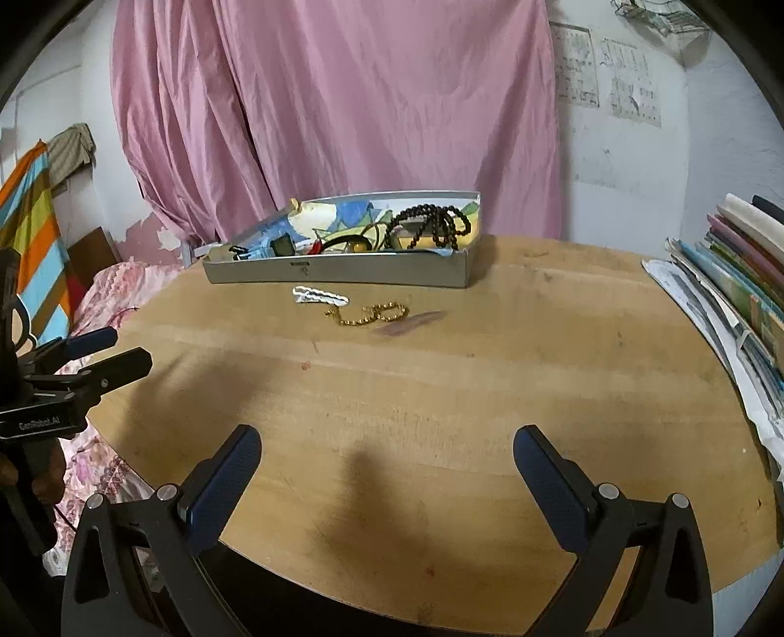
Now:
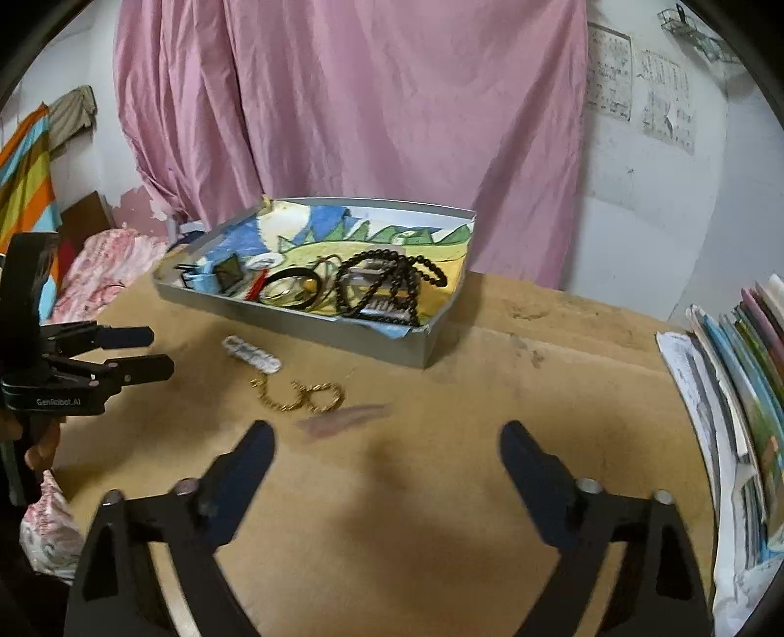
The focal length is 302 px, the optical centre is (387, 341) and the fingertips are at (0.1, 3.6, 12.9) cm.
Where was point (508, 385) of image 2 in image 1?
[531, 294]
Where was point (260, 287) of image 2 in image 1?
[318, 251]
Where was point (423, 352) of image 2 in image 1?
[464, 272]
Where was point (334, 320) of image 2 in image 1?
[394, 254]
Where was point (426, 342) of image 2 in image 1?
[465, 265]
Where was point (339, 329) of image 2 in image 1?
[398, 261]
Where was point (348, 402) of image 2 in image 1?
[412, 313]
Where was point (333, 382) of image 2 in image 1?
[397, 302]
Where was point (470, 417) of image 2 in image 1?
[508, 313]
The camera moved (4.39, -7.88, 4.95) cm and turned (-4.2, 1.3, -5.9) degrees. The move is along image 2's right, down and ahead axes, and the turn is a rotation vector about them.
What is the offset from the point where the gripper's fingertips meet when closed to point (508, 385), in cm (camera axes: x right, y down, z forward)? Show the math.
In image 1: (531, 294)
Lens distortion: too large to triangulate
Estimated depth ≈ 19.7 cm
Right of the camera ≈ 8.4 cm
Down from the camera ≈ 3.1 cm
Offset = (right, down, depth) − fingertips = (8.4, 3.1, 19.7) − (0.1, 3.6, 12.9) = (8.3, -0.5, 6.8) cm
Would closing now pinch that exact spot? no
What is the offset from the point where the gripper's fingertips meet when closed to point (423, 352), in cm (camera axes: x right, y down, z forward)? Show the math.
In image 1: (464, 272)
Lens distortion: small
With the camera's turn undone = (464, 272) rotated by (4.2, -1.3, 5.9) degrees = (466, 257)
Shift in y = 257 − 352 = -95 px
Pixels from centre = 257 − 341 = -84 px
Depth = (focal length × move down − pixels from centre × move ahead) / shift = (302 × (-7.88) − (-84) × 4.95) / (-95) = (-2379.76 − (-415.8)) / (-95) = -1963.96 / (-95) = 20.7 cm
Right of the camera = (x − centre x) × depth / focal length = (423 − 387) × 20.7 / 302 = 2.5 cm
Down from the camera = (y − centre y) × depth / focal length = (352 − 341) × 20.7 / 302 = 0.8 cm
Offset = (right, down, depth) − fingertips = (2.5, 0.8, 20.7) − (0.1, 3.6, 12.9) = (2.4, -2.8, 7.8) cm
Would closing now pinch that exact spot? no
